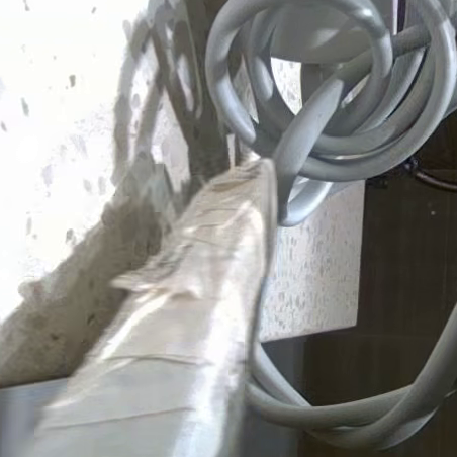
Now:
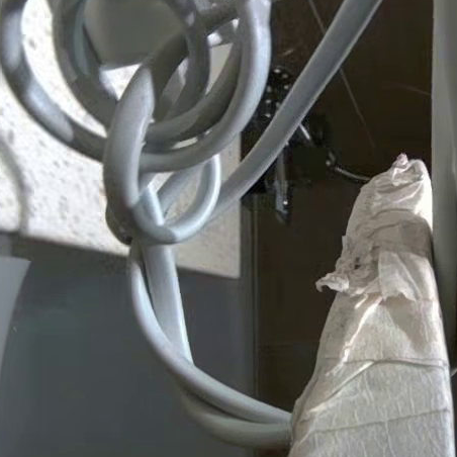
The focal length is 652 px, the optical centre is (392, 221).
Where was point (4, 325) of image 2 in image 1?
hidden
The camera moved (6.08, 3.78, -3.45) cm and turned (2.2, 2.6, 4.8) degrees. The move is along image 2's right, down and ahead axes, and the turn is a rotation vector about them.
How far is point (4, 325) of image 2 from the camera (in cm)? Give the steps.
In image 1: hidden, so can't triangulate
Depth by eye ≈ 52.2 cm
